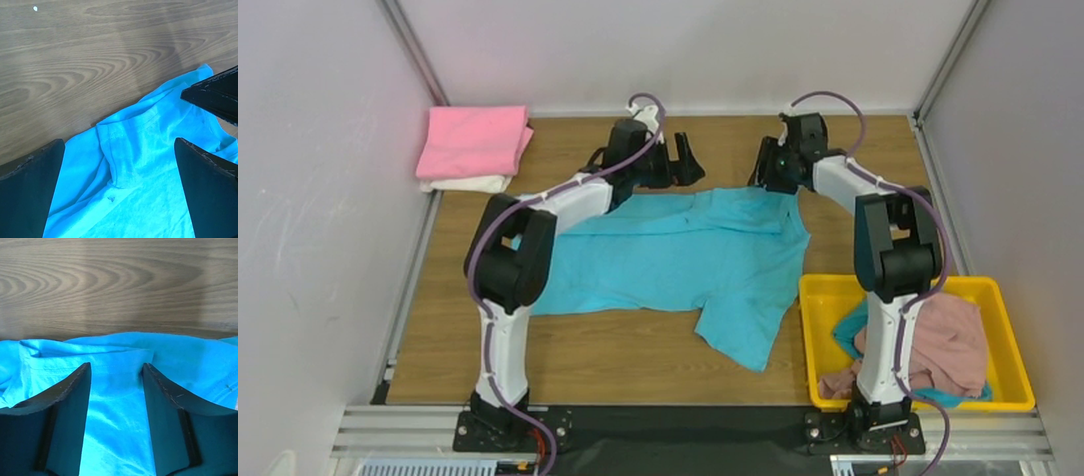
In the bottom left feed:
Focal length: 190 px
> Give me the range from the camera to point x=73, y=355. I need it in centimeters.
It's roughly 19.1 cm from the lens.
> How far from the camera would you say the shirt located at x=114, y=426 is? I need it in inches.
Approximately 7.2 in.
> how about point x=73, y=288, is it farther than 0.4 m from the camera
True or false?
False
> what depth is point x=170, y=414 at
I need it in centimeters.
It's roughly 7.6 cm from the lens.
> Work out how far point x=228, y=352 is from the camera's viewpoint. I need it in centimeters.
About 13.6 cm.
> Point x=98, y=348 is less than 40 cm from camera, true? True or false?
True
